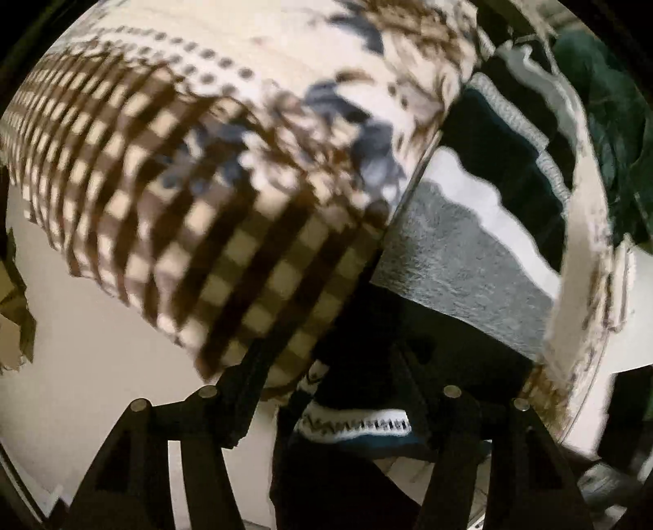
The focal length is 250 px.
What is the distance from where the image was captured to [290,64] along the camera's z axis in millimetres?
106

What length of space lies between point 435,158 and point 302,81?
9.6 centimetres

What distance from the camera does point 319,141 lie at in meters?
0.12

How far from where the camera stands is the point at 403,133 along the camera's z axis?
131 millimetres

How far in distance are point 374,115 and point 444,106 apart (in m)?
0.07

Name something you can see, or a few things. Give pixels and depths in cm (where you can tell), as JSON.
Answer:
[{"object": "floral bedspread", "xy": [286, 102], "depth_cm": 11.1}, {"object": "striped knit garment", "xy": [461, 261]}, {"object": "dark green cloth", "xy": [612, 122]}]

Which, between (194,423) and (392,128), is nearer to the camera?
(194,423)

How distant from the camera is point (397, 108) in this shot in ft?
0.41

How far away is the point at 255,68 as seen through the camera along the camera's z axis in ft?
0.34

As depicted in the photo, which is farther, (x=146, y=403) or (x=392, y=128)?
(x=392, y=128)

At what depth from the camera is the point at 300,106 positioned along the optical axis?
0.371 feet

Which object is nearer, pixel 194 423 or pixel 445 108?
pixel 194 423

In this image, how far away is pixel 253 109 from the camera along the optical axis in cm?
10.8

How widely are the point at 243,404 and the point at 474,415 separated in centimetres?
7.9

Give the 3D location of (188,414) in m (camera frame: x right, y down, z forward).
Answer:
(-0.046, 0.047, 0.064)

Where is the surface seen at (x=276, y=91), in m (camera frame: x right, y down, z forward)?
(-0.028, -0.103, 0.108)

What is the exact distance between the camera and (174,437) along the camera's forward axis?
2.30 inches

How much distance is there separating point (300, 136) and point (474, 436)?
0.490 ft
